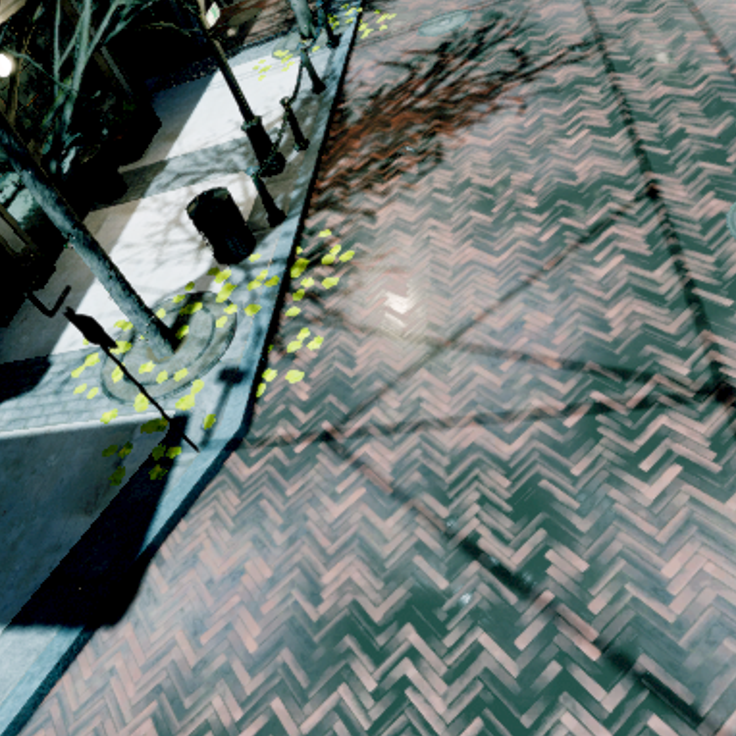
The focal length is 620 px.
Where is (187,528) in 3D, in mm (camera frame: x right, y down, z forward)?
(-1712, 1515, 5782)

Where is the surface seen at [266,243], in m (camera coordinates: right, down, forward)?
(-1.40, -1.71, 8.39)

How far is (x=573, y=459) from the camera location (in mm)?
5026

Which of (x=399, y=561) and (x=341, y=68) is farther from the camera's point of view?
(x=341, y=68)

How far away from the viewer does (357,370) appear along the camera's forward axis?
6.44 m

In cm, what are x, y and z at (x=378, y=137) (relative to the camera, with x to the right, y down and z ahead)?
(15, -363, 967)

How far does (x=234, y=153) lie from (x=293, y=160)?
62.0 inches

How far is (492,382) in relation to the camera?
5790mm

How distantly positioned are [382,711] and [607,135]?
6936 mm

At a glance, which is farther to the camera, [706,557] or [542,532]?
[542,532]

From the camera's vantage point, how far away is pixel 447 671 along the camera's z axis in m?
4.28

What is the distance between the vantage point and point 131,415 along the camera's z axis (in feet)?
22.7

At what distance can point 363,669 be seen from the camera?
446 cm

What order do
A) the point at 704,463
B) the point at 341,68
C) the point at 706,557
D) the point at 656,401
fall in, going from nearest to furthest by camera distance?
the point at 706,557
the point at 704,463
the point at 656,401
the point at 341,68

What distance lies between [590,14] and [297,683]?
34.8ft

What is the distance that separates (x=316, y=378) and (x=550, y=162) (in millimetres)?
4074

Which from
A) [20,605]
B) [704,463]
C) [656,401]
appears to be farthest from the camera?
[20,605]

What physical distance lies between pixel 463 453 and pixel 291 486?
1.61 meters

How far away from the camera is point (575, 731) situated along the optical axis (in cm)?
384

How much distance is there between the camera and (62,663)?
515 cm

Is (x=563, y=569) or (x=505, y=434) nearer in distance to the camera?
(x=563, y=569)

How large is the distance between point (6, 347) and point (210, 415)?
174 inches

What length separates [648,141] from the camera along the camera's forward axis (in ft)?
24.4
